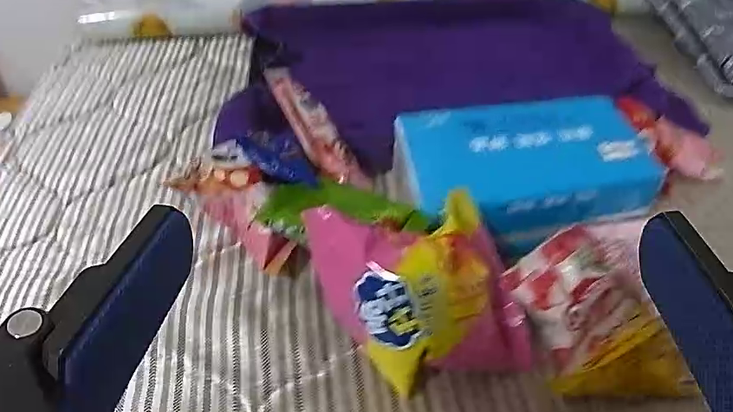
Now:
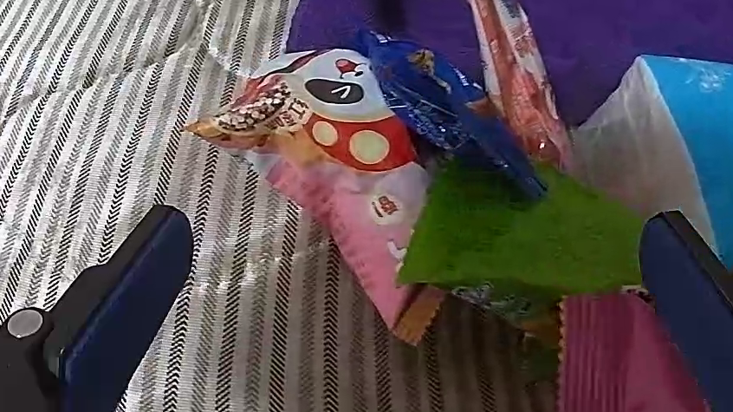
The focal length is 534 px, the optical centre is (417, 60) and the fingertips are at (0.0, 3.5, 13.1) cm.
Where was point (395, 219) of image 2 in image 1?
[257, 213]
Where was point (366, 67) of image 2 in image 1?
[238, 146]
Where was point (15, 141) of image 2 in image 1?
[72, 218]
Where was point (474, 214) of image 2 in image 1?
[284, 199]
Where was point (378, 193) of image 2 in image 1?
[249, 203]
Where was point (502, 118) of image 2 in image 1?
[307, 160]
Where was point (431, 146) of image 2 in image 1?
[264, 172]
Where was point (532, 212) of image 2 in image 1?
[307, 194]
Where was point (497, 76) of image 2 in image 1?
[306, 141]
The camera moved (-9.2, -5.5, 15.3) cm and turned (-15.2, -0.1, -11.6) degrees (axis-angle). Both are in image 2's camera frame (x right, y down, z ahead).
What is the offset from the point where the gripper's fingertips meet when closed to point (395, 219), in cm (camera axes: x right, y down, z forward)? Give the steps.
Same point in image 1: (257, 213)
Lens distortion: small
Corrected for the turn = (257, 213) rotated by (15.2, 0.1, 11.6) degrees = (250, 35)
Shift in y = 35 - 219 = -184 px
Pixels from centre = 35 - 60 = -25 px
Depth = (focal length * move down - pixels from centre * move ahead) / shift = (534 * (-5.5) - (-25) * 15.3) / (-184) = (-2937 - (-382.5)) / (-184) = -2554.5 / (-184) = 13.9 cm
Right of the camera ~ -0.6 cm
Down from the camera ~ 4.3 cm
From the fingertips = (right, down, depth) - fingertips = (-0.6, 4.3, 13.9) - (0.0, 3.5, 13.1) = (-0.6, 0.8, 0.8) cm
Between the fingers? maybe
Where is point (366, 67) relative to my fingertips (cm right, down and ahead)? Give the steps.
Same point in image 1: (238, 146)
Lens distortion: too large to triangulate
Depth ~ 15.4 cm
Right of the camera = (x - centre x) * depth / focal length = (366 - 417) * 15.4 / 534 = -1.5 cm
Down from the camera = (y - centre y) * depth / focal length = (67 - 60) * 15.4 / 534 = 0.2 cm
From the fingertips = (right, down, depth) - fingertips = (-1.5, 0.2, 15.4) - (0.0, 3.5, 13.1) = (-1.5, -3.3, 2.3) cm
Between the fingers? no
